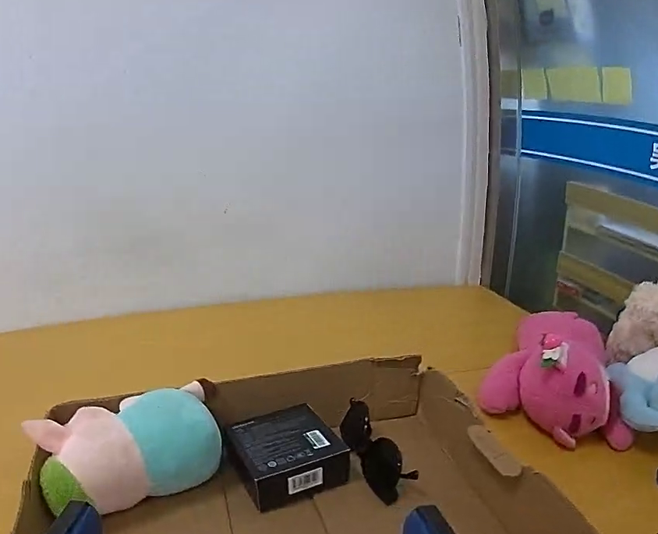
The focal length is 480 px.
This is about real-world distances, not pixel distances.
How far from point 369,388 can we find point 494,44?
0.908 m

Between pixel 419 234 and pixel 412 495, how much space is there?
0.739 m

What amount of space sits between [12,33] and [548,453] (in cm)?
111.5

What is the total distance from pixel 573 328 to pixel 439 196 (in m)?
0.513

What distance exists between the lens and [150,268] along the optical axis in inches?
35.92

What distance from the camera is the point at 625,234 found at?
2.689 feet

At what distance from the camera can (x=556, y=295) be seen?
102.1cm

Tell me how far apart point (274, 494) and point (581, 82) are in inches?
38.17

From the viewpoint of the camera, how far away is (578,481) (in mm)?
471

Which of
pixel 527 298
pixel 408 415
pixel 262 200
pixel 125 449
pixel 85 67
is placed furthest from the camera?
pixel 527 298

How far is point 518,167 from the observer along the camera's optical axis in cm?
109.0

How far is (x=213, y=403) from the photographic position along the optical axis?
1.633 feet

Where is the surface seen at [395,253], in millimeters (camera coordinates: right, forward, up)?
(152, 1094, 33)

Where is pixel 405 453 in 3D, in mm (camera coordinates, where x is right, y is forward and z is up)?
(92, 510, -206)

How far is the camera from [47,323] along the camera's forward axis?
858 mm

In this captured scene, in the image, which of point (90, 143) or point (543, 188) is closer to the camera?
point (90, 143)

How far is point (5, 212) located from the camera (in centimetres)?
77.7

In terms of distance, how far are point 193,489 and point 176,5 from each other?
840mm

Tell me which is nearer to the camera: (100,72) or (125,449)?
(125,449)

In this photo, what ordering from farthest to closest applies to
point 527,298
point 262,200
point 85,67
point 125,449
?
point 527,298 → point 262,200 → point 85,67 → point 125,449

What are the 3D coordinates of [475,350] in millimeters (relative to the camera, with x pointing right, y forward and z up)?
(256, 798, -134)

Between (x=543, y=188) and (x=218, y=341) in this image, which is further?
(x=543, y=188)

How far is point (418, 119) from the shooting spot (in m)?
1.027
